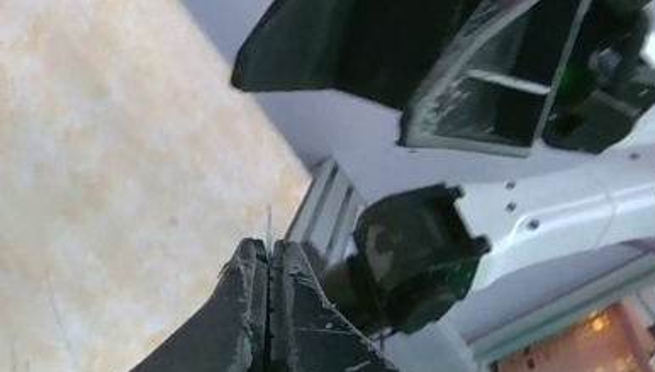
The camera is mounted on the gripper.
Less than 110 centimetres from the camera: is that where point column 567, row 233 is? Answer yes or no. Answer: Yes.
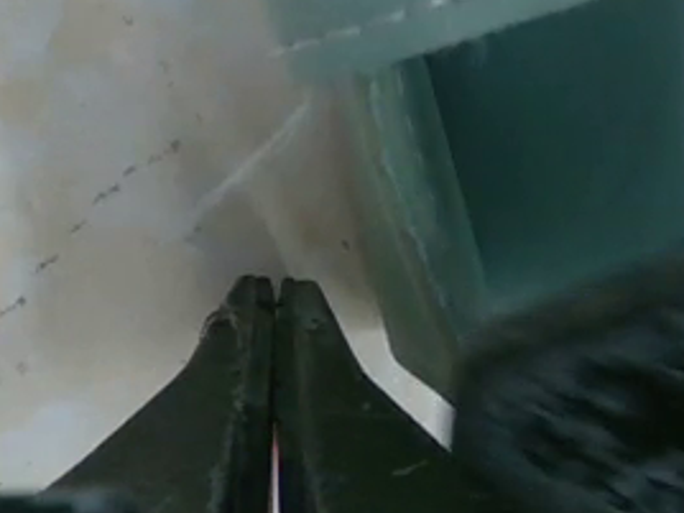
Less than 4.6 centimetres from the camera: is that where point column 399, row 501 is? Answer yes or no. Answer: No.
